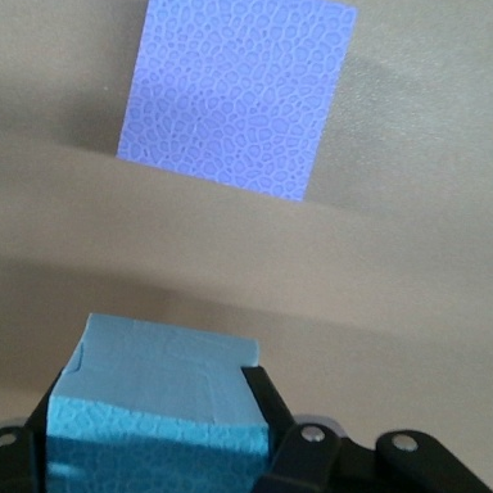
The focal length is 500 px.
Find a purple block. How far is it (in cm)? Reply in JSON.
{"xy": [240, 60], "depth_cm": 14.1}
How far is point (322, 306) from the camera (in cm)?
22.2
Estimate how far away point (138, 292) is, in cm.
21.8
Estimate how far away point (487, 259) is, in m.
0.220
